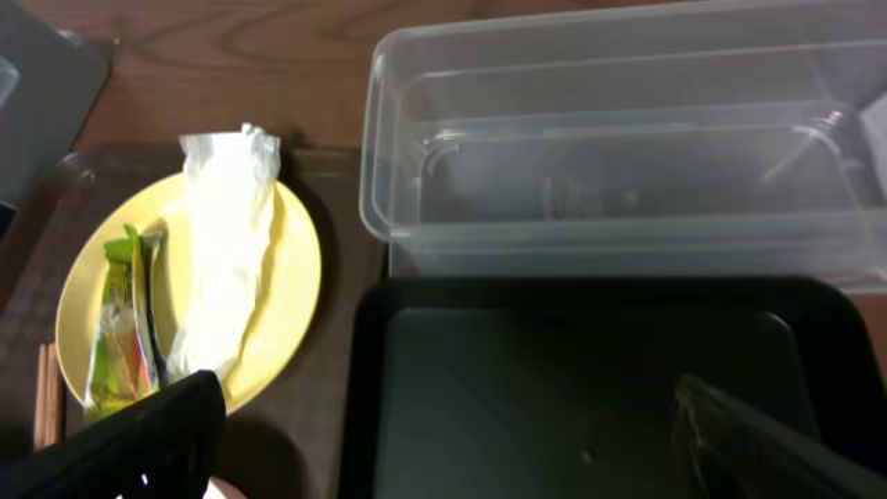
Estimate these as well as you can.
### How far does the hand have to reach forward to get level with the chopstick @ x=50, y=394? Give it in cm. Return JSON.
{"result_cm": 15.6}

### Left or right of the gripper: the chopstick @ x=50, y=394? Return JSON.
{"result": "left"}

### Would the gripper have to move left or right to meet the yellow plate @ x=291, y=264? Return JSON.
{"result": "left"}

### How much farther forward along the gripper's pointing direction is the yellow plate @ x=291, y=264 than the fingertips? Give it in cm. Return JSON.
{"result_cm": 20.6}

